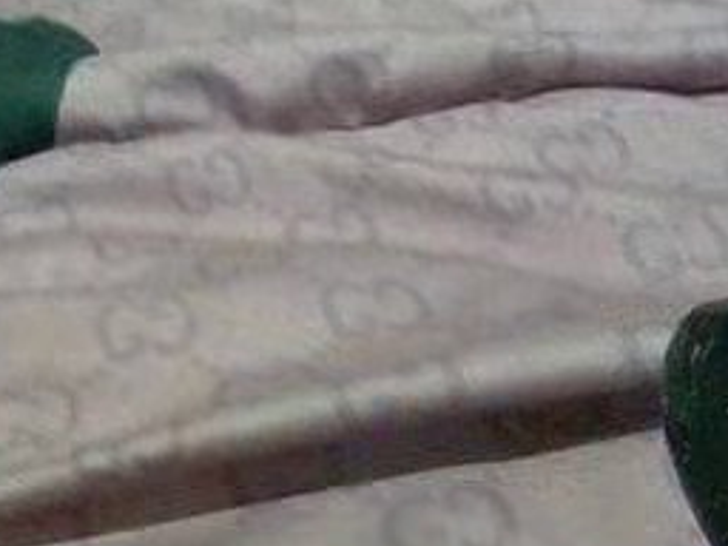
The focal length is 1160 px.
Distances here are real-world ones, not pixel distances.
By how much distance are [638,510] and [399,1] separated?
0.146 m

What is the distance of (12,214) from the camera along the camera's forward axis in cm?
20.5

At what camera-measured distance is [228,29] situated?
0.252 metres

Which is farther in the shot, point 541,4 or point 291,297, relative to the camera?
point 541,4

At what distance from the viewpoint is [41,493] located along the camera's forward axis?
0.491 ft

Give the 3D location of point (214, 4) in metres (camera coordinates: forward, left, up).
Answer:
(0.263, 0.035, 0.062)

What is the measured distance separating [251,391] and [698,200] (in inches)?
3.22

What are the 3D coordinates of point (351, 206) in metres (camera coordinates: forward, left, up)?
(0.198, 0.002, 0.011)

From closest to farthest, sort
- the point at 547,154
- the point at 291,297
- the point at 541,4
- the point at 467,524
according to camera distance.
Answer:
1. the point at 467,524
2. the point at 291,297
3. the point at 547,154
4. the point at 541,4

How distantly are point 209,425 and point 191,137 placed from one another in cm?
8.0

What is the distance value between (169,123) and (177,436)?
88mm

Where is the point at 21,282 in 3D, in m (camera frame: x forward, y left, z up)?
(0.189, 0.058, -0.002)

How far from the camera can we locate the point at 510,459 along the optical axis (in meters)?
0.148

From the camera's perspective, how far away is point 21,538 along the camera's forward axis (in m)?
0.149

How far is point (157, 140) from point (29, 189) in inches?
1.02

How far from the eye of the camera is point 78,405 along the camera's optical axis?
0.161 meters

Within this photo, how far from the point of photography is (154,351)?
0.556 ft

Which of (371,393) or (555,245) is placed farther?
(555,245)

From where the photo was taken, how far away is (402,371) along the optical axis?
155mm

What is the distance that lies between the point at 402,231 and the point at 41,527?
0.077 m

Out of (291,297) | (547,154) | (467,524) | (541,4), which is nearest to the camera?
(467,524)

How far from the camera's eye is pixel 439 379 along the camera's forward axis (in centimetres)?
15.3
